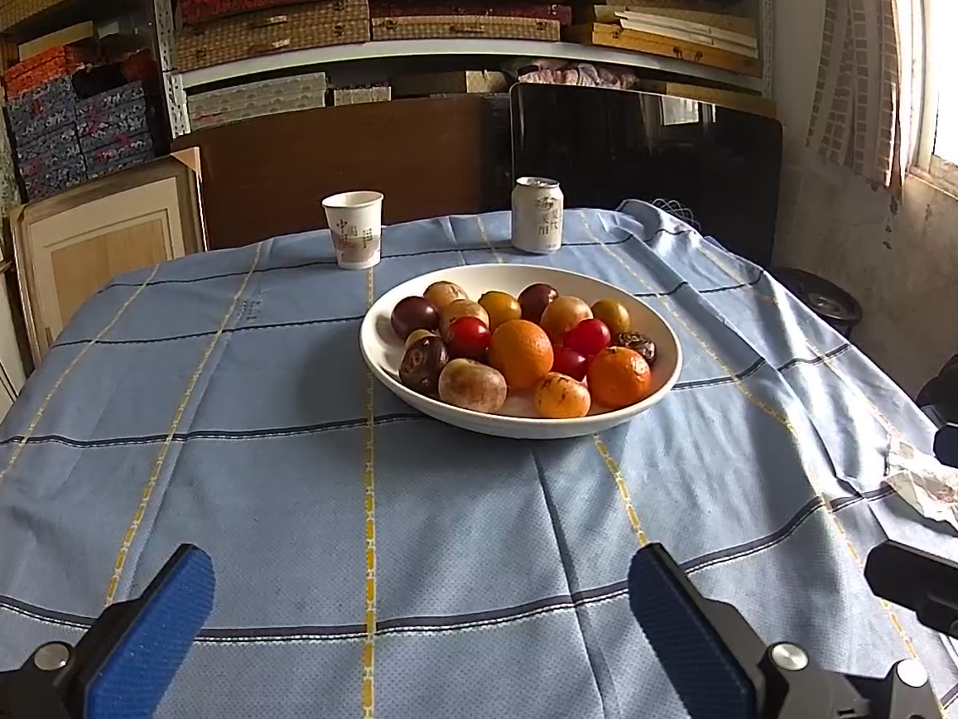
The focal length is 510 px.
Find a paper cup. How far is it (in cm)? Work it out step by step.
Pixel: (351, 212)
Opposite edges: (329, 229), (381, 229)
Size in pixels = 381 − 329 = 52 px
True size ≈ 6.1 cm
Distance = focal length × true size ÷ size in pixels = 510 × 6.1 ÷ 52 = 59.8 cm
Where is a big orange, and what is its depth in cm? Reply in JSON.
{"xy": [618, 373], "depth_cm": 33.2}
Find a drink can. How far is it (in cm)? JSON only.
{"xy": [535, 200], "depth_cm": 57.3}
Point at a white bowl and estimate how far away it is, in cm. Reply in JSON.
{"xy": [493, 275], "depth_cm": 49.4}
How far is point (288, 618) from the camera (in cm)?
24.1
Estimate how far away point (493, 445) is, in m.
0.337
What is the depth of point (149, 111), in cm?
115.1
